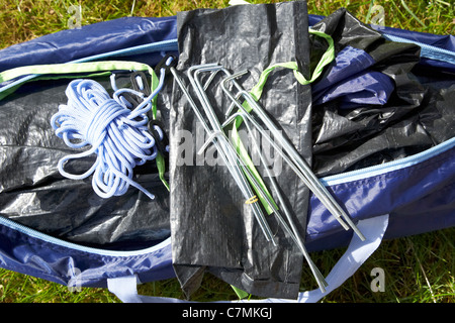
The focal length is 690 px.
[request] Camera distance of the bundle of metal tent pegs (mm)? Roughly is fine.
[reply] about 602 mm
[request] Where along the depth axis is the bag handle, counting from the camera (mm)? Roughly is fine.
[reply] about 663 mm
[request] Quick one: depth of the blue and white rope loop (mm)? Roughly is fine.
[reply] about 595 mm
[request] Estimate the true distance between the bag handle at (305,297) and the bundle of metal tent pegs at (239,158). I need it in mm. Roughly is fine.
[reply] about 161 mm
